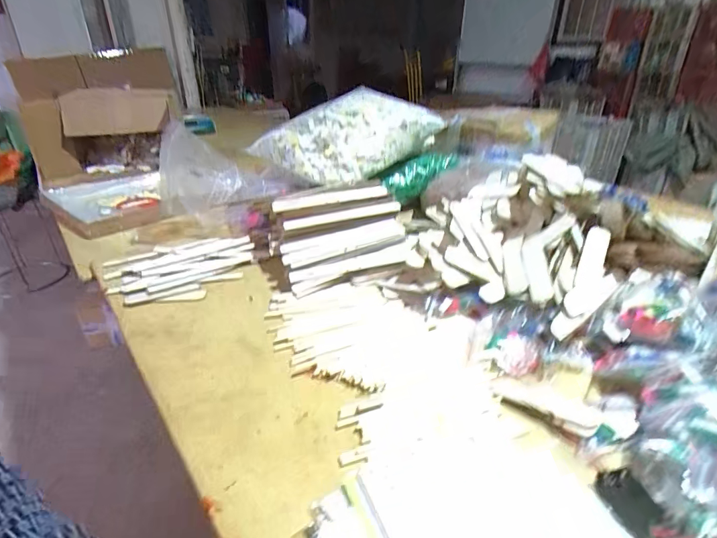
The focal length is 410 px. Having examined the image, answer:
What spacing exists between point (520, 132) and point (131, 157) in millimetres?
1115

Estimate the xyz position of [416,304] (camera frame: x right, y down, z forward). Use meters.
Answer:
(0.081, 0.049, 0.572)

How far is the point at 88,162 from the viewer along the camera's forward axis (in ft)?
4.065

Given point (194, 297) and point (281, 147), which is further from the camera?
point (281, 147)

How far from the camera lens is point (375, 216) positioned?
2.229 feet

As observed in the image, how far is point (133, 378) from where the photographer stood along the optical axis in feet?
4.460

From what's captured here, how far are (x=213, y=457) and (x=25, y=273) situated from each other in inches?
89.87

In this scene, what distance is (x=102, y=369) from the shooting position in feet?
4.565

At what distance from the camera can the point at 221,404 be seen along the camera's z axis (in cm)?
42.8

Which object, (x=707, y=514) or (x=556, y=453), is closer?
(x=707, y=514)

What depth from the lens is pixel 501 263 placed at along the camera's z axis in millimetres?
590

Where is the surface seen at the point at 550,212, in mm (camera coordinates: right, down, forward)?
(271, -80, 576)

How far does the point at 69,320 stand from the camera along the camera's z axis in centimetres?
148.4

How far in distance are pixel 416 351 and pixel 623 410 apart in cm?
21.2

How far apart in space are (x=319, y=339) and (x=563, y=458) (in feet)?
0.942

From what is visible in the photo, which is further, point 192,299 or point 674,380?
point 192,299

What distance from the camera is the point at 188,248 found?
27.82 inches

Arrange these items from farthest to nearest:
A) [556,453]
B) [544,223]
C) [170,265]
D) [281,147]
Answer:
[281,147]
[170,265]
[544,223]
[556,453]

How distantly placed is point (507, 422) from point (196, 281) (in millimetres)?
479

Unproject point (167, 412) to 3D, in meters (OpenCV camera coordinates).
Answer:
(-0.196, 0.147, 0.418)

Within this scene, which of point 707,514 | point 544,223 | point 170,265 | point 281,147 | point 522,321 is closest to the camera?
point 707,514

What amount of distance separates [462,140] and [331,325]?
0.752 meters

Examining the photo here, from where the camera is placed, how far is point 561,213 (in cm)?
56.4
